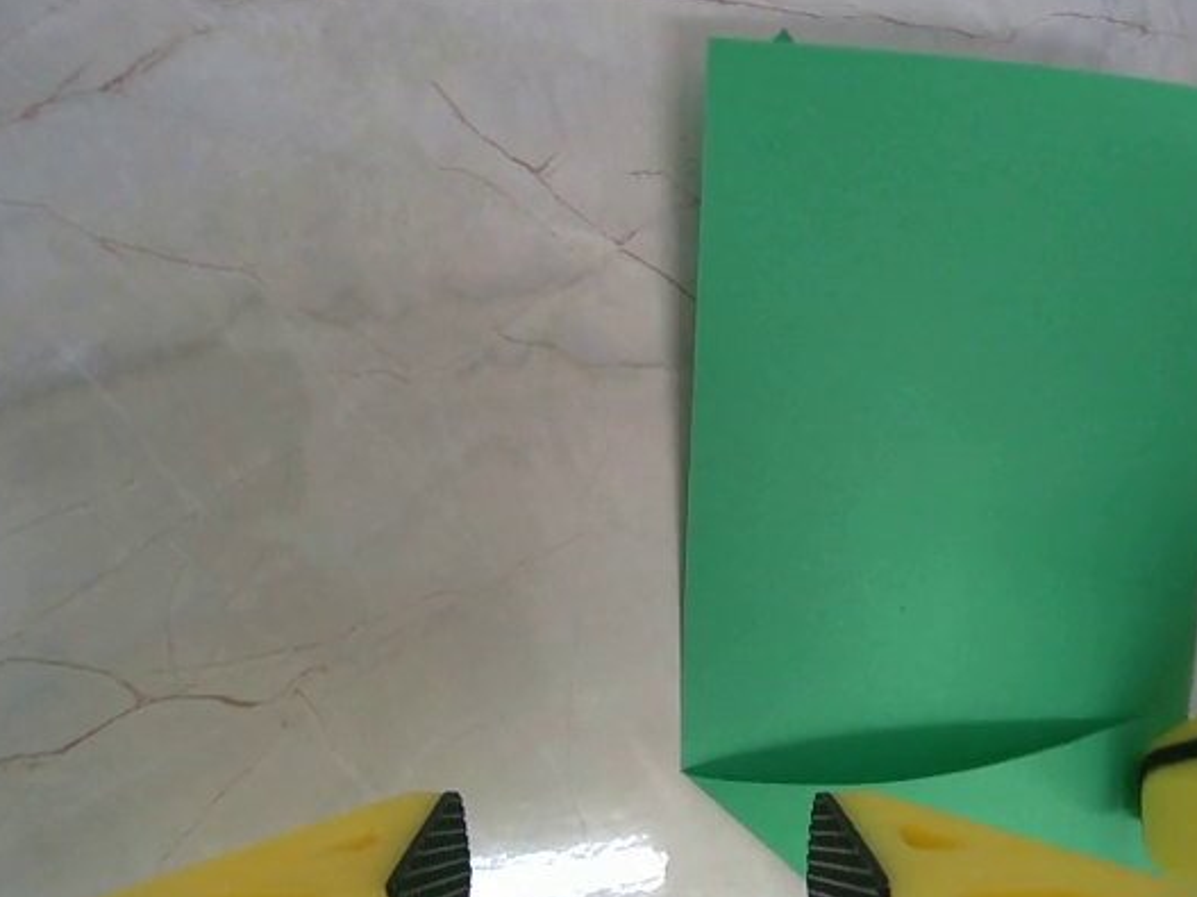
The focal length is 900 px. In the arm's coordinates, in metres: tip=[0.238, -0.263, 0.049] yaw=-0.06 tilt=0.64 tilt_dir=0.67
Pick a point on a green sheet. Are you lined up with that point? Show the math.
Green sheet: at (968, 264)
Going straight down, the gripper lands at: (519, 751)
Error right in the image ≈ 0.069 m
Error up in the image ≈ 0.069 m
Image right, in the arm's axes = (cos(yaw), sin(yaw)) = (cos(-0.06), sin(-0.06)) = (0.998, -0.060)
Image up, in the arm's axes = (-sin(yaw), cos(yaw)) = (0.060, 0.998)
Move = error right × image right + error up × image up = 0.069 × (0.998, -0.060) + 0.069 × (0.060, 0.998) = (0.073, 0.065) m
New position = tip + move = (0.238, -0.263) + (0.073, 0.065) = (0.311, -0.198) m
Distance to move = √(0.073² + 0.065²) = 0.098 m
Lined up (within 0.02 m)? 0.098 ≥ 0.02, so no
